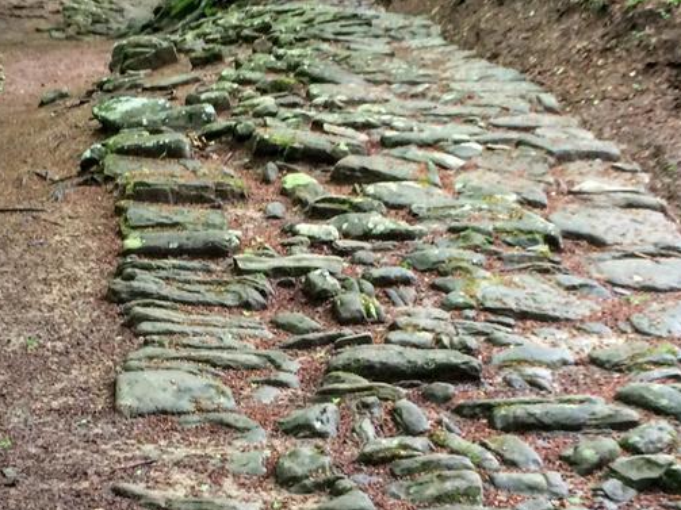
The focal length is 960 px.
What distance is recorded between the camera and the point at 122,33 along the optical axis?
60.6 ft

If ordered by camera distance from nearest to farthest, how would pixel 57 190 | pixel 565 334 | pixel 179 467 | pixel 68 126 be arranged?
pixel 179 467
pixel 565 334
pixel 57 190
pixel 68 126

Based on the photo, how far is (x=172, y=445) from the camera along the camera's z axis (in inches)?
188

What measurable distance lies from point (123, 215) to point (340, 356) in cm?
291

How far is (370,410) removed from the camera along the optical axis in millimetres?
5109

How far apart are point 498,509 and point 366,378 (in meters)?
1.38

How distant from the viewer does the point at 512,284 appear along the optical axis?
657 cm

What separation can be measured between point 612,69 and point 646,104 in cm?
90

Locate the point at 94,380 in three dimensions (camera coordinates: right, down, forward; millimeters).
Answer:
(-1420, 729, 5437)

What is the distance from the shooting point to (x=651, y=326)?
6.06 meters

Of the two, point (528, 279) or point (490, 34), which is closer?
point (528, 279)

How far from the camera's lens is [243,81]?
1073cm

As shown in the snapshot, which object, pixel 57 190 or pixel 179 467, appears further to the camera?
pixel 57 190

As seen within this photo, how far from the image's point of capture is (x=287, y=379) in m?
5.45

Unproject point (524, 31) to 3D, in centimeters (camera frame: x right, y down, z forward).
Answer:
(212, -254, 1177)

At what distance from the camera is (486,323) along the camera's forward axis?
6.04 meters

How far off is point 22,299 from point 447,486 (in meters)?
3.46

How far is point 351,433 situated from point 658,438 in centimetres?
154

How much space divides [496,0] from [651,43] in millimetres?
3080

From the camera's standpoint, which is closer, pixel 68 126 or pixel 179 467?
pixel 179 467

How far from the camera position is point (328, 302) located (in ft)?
20.9

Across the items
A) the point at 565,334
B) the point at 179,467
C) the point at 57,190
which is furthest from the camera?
the point at 57,190

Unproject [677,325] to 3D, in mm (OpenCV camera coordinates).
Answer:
(2089, 455, 6068)
